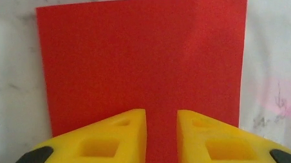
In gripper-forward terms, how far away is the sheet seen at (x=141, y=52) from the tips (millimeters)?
Roughly 7 mm.
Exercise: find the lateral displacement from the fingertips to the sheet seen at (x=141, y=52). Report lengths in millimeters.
7 mm left.
